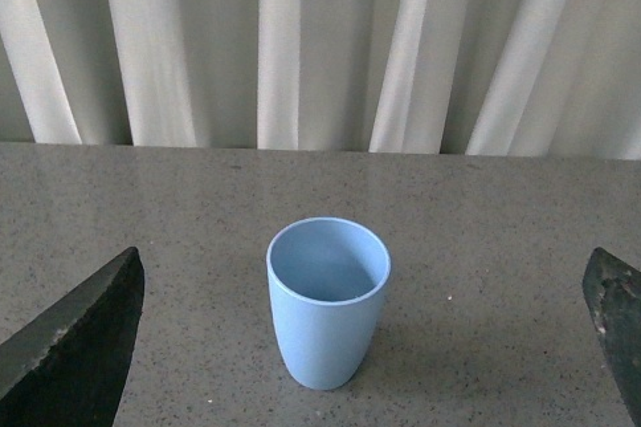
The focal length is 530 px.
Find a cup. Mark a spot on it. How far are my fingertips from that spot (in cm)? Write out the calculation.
Where the fingertips would meet: pixel (355, 267), depth ≈ 10.2 cm
Cup: pixel (329, 264), depth ≈ 38.5 cm
Ahead = object depth - fingertip depth = 38.5 - 10.2 = 28.3 cm
Right of the fingertips ≈ 0.6 cm
Down from the fingertips ≈ 5.7 cm
Distance = sqrt(ahead^2 + right^2 + down^2) = sqrt(28.3^2 + 0.6^2 + 5.7^2) = 28.9 cm
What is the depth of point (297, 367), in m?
0.358
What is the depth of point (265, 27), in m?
0.552
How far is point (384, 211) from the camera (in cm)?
54.9
